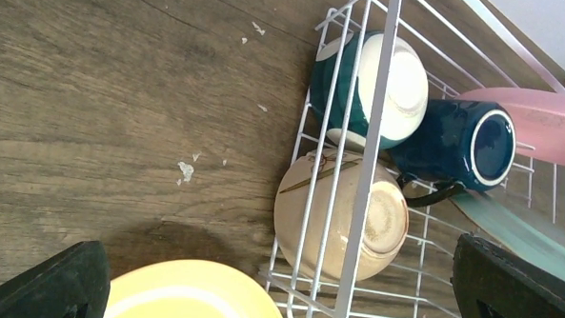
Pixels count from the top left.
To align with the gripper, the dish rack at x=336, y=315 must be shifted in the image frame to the left.
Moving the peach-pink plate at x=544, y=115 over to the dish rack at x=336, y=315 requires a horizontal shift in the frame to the left.
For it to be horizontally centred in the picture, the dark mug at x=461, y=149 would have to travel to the left.
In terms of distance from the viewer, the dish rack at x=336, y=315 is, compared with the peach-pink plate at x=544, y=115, closer.
